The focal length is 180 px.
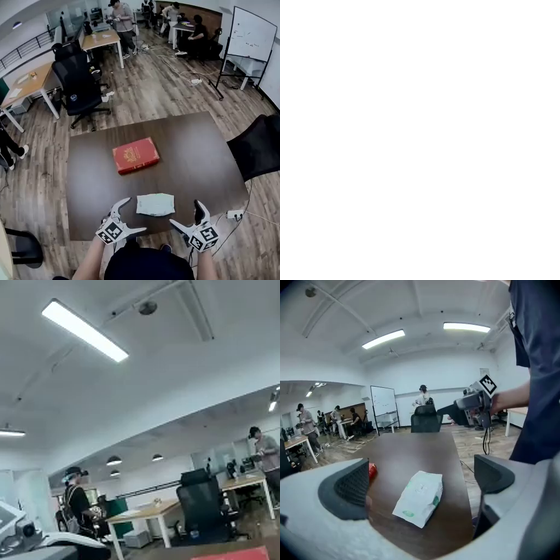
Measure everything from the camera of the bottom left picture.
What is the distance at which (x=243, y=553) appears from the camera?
42.6 cm

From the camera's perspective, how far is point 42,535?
0.244 m

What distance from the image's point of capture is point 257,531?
1996mm

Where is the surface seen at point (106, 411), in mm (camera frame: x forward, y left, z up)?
(4460, 776, 190)

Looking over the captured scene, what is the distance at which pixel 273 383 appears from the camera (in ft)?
8.461

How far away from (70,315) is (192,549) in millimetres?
2316

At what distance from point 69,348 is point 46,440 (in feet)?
11.274

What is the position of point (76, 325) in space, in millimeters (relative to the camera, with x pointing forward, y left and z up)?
(2052, 724, 1058)

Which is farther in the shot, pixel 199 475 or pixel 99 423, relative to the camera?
pixel 99 423

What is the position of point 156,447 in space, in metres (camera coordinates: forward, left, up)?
(5.556, -0.481, -0.815)

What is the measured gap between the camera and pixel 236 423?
4741mm

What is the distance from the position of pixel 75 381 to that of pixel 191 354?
265.8 cm

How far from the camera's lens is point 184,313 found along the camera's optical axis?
2.987m

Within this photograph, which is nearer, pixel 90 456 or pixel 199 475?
pixel 199 475

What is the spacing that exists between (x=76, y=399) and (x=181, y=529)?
4.338 meters

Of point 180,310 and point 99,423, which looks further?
point 99,423

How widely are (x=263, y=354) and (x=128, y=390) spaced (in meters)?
2.802

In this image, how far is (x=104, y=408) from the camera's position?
177.92 inches

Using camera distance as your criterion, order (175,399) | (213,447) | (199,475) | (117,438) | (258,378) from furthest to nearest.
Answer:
(213,447)
(117,438)
(175,399)
(258,378)
(199,475)

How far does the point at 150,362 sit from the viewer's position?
157.76 inches

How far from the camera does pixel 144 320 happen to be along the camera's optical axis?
3079 mm

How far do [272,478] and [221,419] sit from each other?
2.441m

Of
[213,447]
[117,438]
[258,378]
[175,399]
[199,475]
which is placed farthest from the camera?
[213,447]
